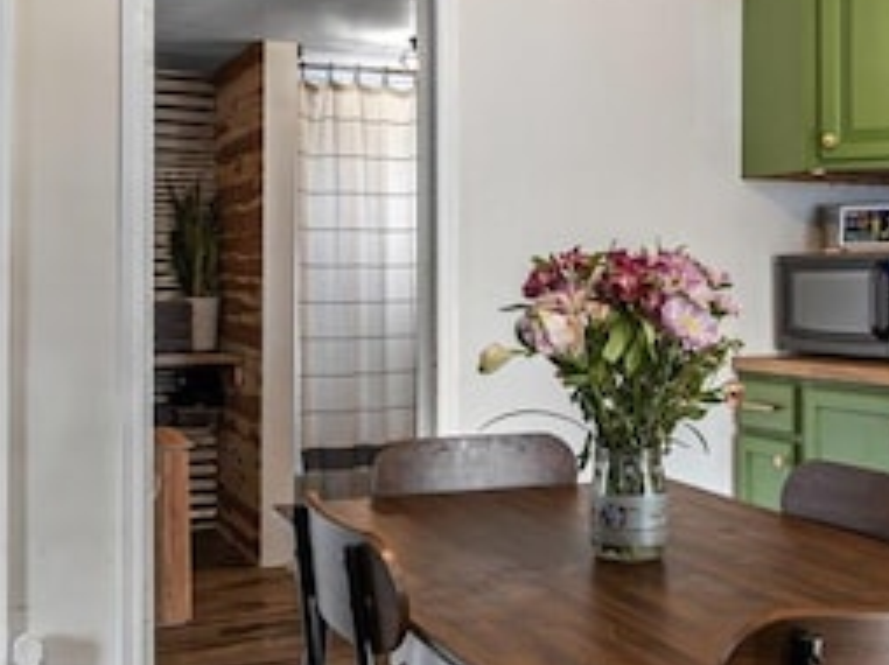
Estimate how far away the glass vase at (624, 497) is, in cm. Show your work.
Edges: (629, 447), (629, 562)
True size ≈ 16.7 cm
Apparent size = 562 - 447 = 115 px
Focal length ≈ 1180 px
Depth = focal length × true size / apparent size = 1180 × 16.7 / 115 = 171.4 cm
